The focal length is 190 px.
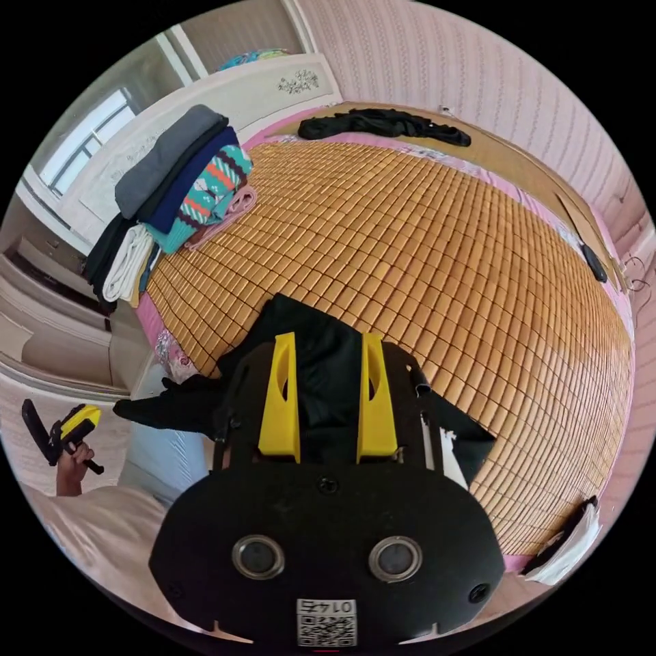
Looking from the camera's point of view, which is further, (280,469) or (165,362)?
(165,362)

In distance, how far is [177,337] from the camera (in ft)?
1.05

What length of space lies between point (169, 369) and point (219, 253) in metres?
0.28

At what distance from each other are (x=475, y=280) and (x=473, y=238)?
0.327 ft

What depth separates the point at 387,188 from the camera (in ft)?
1.09

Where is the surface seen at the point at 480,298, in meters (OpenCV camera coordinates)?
(0.233, -0.054, 0.237)

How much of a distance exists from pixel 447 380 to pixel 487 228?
0.32 m

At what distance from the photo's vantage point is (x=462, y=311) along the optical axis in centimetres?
23.8

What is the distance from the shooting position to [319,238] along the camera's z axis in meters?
0.31

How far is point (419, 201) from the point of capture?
0.31m

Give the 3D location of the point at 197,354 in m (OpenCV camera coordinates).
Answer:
(-0.235, 0.037, 0.297)

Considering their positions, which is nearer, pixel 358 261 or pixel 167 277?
pixel 358 261

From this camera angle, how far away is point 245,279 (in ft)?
1.04

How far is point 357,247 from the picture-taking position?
293 millimetres

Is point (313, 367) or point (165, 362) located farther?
point (165, 362)

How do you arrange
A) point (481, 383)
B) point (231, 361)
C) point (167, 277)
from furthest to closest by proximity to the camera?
point (167, 277)
point (231, 361)
point (481, 383)

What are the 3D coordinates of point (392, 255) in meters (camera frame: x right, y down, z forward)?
(0.101, -0.124, 0.280)

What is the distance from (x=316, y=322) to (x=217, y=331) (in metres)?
0.18

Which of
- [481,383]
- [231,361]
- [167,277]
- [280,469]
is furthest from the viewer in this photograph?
[167,277]

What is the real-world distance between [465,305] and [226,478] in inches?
12.45

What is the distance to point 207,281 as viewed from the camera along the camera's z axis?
13.44 inches

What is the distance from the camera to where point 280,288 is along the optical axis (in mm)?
292

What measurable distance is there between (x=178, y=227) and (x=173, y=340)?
0.832 feet
